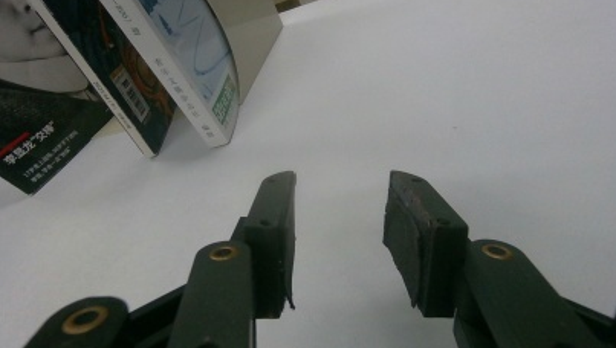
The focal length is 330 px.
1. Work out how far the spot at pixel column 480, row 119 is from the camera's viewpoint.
172 mm
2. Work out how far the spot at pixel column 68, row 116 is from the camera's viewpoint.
315 mm
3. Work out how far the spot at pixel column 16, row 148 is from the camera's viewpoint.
287 mm
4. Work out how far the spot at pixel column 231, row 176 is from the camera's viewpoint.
213 mm
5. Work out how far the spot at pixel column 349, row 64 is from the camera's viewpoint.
255 mm
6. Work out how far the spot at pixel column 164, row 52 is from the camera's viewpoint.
188 mm
